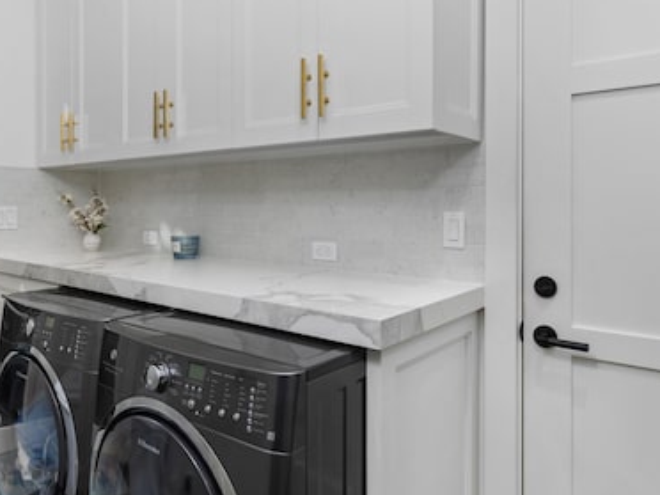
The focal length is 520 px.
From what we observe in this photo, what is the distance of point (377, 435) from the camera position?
1.14 meters

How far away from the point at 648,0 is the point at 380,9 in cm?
65

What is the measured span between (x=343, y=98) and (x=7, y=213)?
6.20 ft

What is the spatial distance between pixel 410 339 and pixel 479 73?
80cm

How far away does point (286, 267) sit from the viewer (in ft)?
6.59

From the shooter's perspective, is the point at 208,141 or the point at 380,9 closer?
the point at 380,9

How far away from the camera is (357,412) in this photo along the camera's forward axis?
1139 mm

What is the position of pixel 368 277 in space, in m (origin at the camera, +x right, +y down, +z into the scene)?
(0.12, 0.10, 1.74)

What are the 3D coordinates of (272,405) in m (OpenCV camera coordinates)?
(-0.11, 0.30, 1.01)

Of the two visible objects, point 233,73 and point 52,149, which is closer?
point 233,73

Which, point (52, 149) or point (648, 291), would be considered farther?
point (52, 149)

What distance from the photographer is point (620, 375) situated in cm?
138

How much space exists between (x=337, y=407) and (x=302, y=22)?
109 centimetres

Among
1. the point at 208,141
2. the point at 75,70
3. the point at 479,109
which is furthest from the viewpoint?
the point at 75,70

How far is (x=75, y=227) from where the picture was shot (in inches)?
107

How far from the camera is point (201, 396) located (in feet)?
3.68

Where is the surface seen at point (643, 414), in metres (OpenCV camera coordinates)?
(0.77, 0.41, 1.35)

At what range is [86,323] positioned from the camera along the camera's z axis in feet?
4.79

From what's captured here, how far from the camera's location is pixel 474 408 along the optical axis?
1.56 metres

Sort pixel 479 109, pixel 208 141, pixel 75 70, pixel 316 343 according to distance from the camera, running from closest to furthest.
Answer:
pixel 316 343, pixel 479 109, pixel 208 141, pixel 75 70

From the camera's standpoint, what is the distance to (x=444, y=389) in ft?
4.64

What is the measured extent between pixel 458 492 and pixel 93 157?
193 centimetres

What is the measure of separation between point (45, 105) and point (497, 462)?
8.10ft
